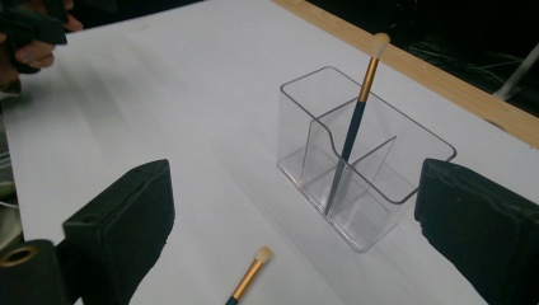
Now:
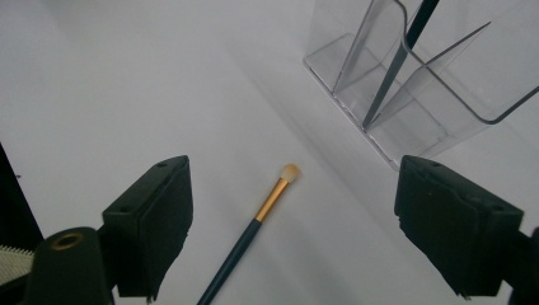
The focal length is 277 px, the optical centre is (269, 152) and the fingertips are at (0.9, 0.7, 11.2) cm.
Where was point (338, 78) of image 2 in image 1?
[301, 176]
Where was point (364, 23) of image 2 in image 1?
[309, 139]
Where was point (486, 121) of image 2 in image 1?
[395, 202]
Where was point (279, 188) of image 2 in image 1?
[253, 268]
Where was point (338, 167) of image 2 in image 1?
[306, 249]
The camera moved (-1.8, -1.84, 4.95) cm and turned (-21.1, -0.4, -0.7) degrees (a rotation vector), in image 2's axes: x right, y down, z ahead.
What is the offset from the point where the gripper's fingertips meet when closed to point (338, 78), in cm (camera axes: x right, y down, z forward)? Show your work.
Match in image 1: (301, 176)
Lens distortion: small
With the camera's turn undone = (301, 176) rotated by (21.1, 0.4, 0.7) degrees = (305, 72)
Parallax in x = 305 − 338 = -33 px
Pixels from centre = 305 − 269 = 36 px
Depth = (focal length × move right − pixels from centre × move ahead) / parallax = (277 × (-1.8) − 36 × 4.95) / (-33) = (-498.6 − 178.2) / (-33) = -676.8 / (-33) = 20.5 cm
Right of the camera = (x − centre x) × depth / focal length = (338 − 269) × 20.5 / 277 = 5.1 cm
Down from the camera = (y − centre y) × depth / focal length = (78 − 152) × 20.5 / 277 = -5.5 cm
Offset = (right, down, depth) − fingertips = (5.1, -5.5, 20.5) − (0.9, 0.7, 11.2) = (4.2, -6.2, 9.3) cm
Would the fingertips close on that exact spot? no
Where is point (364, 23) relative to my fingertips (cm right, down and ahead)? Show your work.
Match in image 1: (309, 139)
Lens distortion: small
With the camera's turn undone = (309, 139) rotated by (21.1, 0.4, 0.7) degrees = (316, 30)
Parallax in x = 316 − 364 = -48 px
Pixels from centre = 316 − 269 = 47 px
Depth = (focal length × move right − pixels from centre × move ahead) / parallax = (277 × (-1.8) − 47 × 4.95) / (-48) = (-498.6 − 232.65) / (-48) = -731.25 / (-48) = 15.2 cm
Right of the camera = (x − centre x) × depth / focal length = (364 − 269) × 15.2 / 277 = 5.2 cm
Down from the camera = (y − centre y) × depth / focal length = (23 − 152) × 15.2 / 277 = -7.1 cm
Offset = (right, down, depth) − fingertips = (5.2, -7.1, 15.2) − (0.9, 0.7, 11.2) = (4.3, -7.8, 4.0) cm
Would the fingertips close on that exact spot? no
